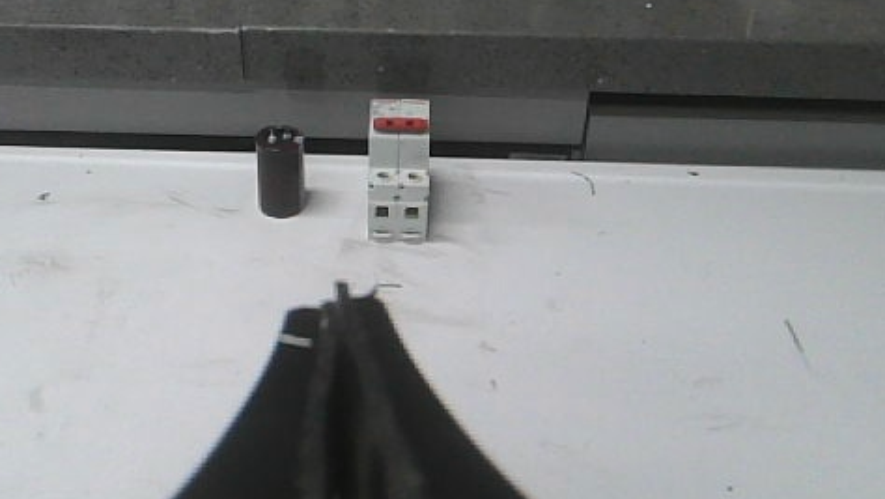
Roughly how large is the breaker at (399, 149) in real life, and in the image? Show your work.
True size ≈ 8.4 cm
Edges: (399, 99), (399, 240)
Size in the image = 240 - 99 = 141 px
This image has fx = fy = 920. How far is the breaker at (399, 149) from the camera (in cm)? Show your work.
Distance = focal length * true size / size in the image = 920 * 8.4 / 141 = 54.8 cm
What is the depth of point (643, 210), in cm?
57.2
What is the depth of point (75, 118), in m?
0.643
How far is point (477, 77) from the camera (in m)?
0.587
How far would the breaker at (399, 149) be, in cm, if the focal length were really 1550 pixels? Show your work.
Distance = focal length * true size / size in the image = 1550 * 8.4 / 141 = 92.3 cm
